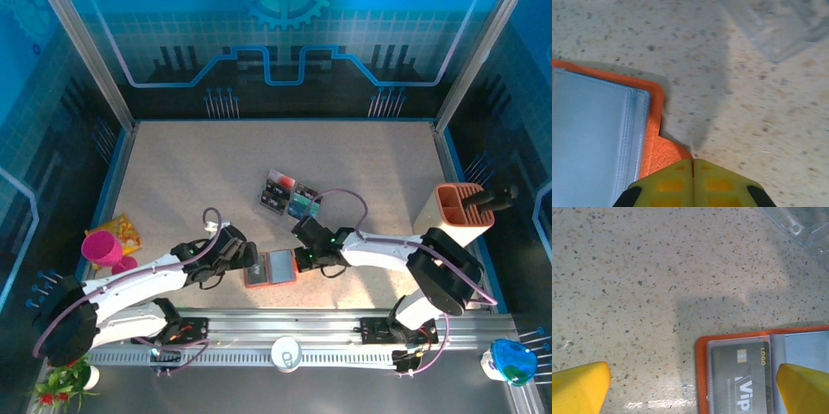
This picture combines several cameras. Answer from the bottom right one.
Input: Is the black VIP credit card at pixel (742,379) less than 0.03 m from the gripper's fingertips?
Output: no
